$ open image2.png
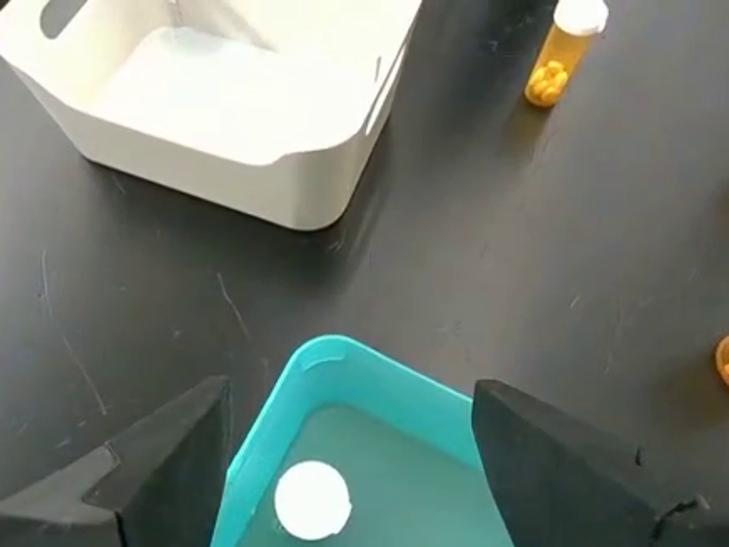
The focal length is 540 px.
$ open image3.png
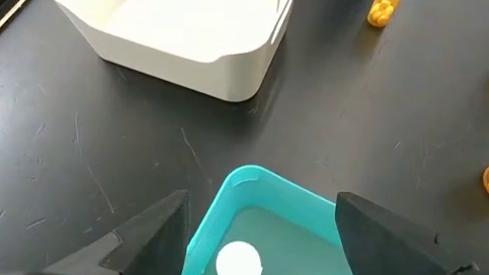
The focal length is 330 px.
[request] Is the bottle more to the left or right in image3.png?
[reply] Right.
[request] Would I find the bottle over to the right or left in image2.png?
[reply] Right.
